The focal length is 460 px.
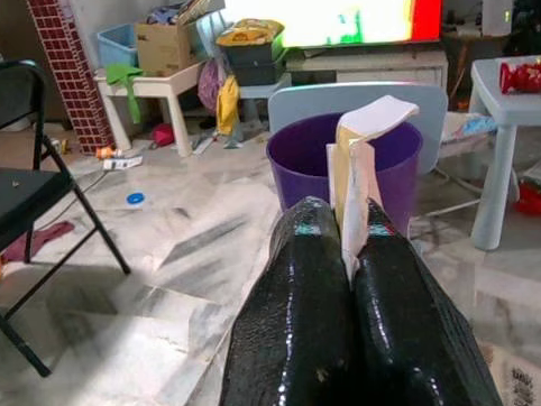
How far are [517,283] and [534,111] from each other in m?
0.47

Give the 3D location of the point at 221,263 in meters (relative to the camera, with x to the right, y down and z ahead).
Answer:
(-0.160, 0.194, 1.505)

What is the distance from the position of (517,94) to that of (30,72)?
1.30 m

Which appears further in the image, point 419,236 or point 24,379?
point 419,236

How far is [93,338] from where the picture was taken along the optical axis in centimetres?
130.6

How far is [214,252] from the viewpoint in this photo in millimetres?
1559

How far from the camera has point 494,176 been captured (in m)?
1.25

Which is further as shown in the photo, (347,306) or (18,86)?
(18,86)

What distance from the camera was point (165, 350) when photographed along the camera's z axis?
122.4 centimetres

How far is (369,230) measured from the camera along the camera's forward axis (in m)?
0.07

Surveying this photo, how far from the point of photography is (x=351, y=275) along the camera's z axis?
0.07 meters

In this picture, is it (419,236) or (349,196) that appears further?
(419,236)

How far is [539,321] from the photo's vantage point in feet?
3.66

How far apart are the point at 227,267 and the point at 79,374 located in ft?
1.65

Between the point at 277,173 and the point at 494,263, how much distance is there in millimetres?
869

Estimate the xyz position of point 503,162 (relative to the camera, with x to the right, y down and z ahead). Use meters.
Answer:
(0.641, -0.113, 1.220)

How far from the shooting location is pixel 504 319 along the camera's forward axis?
3.737 ft
